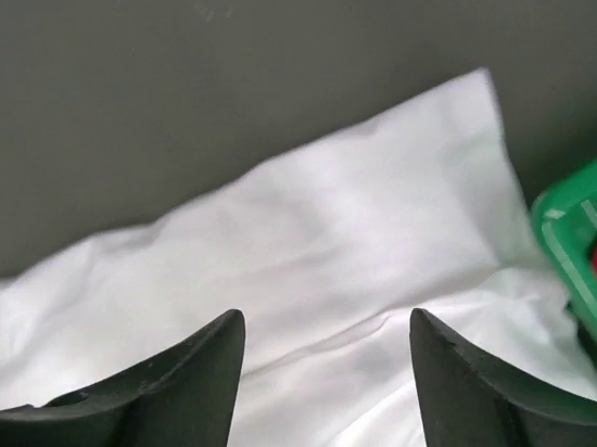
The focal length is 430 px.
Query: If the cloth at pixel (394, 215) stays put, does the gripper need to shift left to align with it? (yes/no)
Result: no
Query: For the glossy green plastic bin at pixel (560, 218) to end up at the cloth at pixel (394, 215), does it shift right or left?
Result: left
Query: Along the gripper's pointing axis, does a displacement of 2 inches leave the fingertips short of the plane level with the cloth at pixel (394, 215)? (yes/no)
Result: yes
